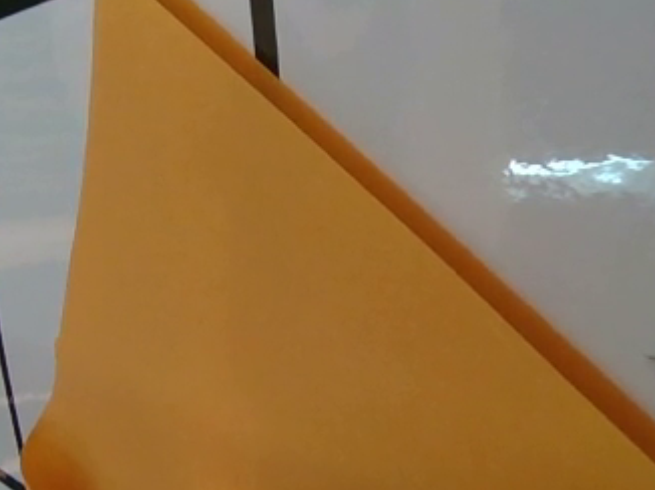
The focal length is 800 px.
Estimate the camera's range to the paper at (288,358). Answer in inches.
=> 3.7 in
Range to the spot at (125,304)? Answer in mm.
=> 122 mm
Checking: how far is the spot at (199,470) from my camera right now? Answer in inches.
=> 4.4 in
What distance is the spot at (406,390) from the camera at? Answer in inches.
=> 3.2 in
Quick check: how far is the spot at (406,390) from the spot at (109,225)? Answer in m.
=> 0.060 m
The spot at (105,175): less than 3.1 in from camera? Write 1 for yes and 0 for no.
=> 0
